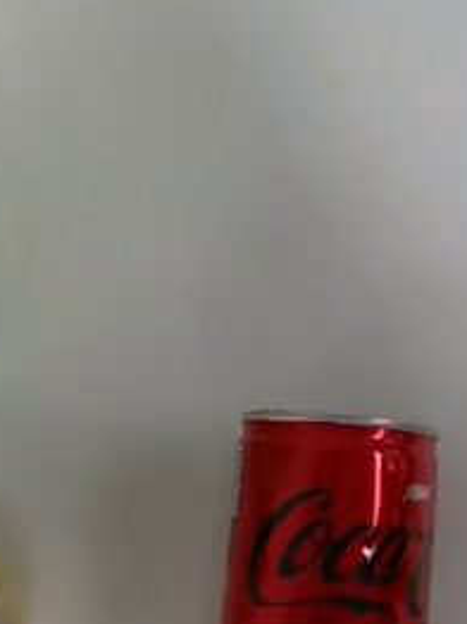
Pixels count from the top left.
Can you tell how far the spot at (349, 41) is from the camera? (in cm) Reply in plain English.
Approximately 29.9 cm.

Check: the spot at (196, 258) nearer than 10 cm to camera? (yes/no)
no

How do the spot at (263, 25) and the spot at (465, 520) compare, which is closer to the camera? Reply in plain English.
The spot at (465, 520) is closest.

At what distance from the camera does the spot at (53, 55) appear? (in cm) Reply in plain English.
The depth is 31.4 cm.

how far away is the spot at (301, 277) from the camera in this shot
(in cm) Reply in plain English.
I'd estimate 28.6 cm.

